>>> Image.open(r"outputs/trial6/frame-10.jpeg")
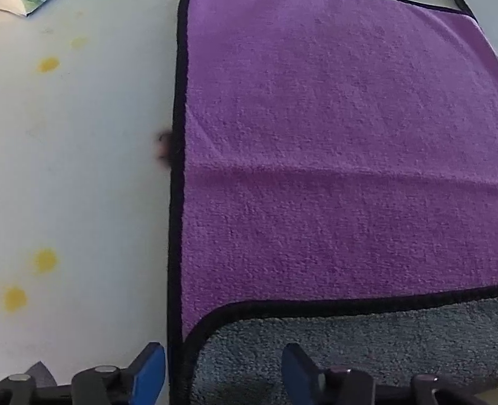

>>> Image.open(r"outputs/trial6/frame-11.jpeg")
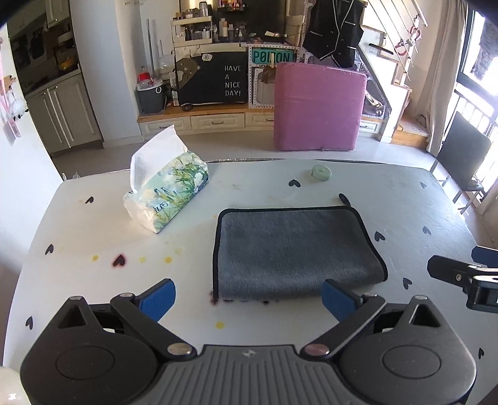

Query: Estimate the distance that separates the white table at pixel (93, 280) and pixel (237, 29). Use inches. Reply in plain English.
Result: As the crow flies, the white table at pixel (93, 280) to pixel (237, 29) is 75.1 inches.
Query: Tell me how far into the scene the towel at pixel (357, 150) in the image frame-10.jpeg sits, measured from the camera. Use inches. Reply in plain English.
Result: From the lens, the towel at pixel (357, 150) in the image frame-10.jpeg is about 8.9 inches away.
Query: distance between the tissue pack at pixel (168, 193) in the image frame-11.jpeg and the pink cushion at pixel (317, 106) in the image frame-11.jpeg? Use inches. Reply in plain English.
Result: Straight-line distance, the tissue pack at pixel (168, 193) in the image frame-11.jpeg to the pink cushion at pixel (317, 106) in the image frame-11.jpeg: 62.3 inches.
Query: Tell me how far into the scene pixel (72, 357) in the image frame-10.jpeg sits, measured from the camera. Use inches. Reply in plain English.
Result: Pixel (72, 357) in the image frame-10.jpeg appears at a camera distance of 6.4 inches.
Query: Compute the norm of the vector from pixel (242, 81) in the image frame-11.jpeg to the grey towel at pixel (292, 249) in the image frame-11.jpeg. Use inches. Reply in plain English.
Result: Taking depth into account, pixel (242, 81) in the image frame-11.jpeg and the grey towel at pixel (292, 249) in the image frame-11.jpeg are 69.7 inches apart.
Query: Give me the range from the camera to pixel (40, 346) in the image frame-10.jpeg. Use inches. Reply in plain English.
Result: Relative to the camera, pixel (40, 346) in the image frame-10.jpeg sits at a depth of 6.4 inches.
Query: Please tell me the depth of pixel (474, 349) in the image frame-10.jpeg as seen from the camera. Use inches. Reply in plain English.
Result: The picture puts pixel (474, 349) in the image frame-10.jpeg at a depth of 6.9 inches.
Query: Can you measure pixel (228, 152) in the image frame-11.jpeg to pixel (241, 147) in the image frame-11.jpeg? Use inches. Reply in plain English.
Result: distance from pixel (228, 152) in the image frame-11.jpeg to pixel (241, 147) in the image frame-11.jpeg is roughly 4.8 inches
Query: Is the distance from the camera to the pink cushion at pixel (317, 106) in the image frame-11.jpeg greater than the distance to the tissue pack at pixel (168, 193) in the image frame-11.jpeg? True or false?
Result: True.
